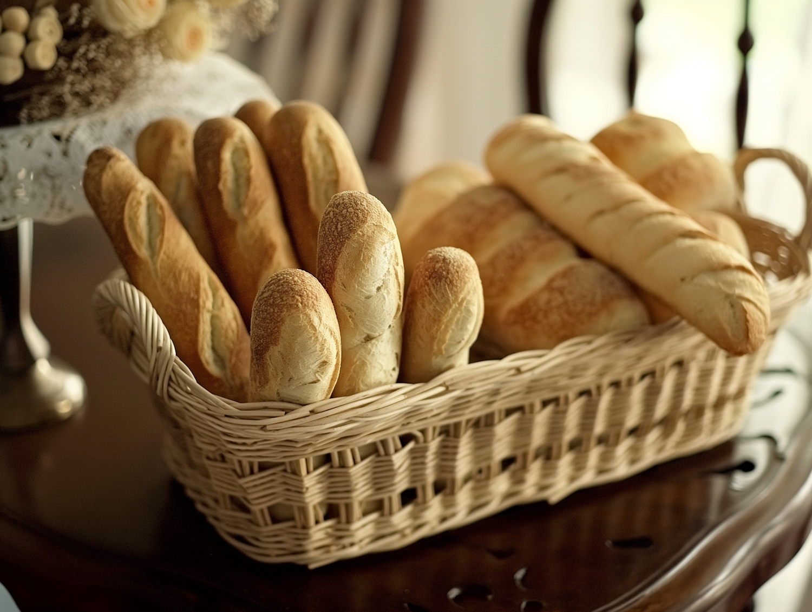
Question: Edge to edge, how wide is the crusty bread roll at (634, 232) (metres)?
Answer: Around 0.065 metres, I'd say.

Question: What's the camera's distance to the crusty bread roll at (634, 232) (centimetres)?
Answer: 98.8 centimetres from the camera.

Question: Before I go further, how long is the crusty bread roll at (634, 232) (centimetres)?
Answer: It measures roughly 27.0 centimetres.

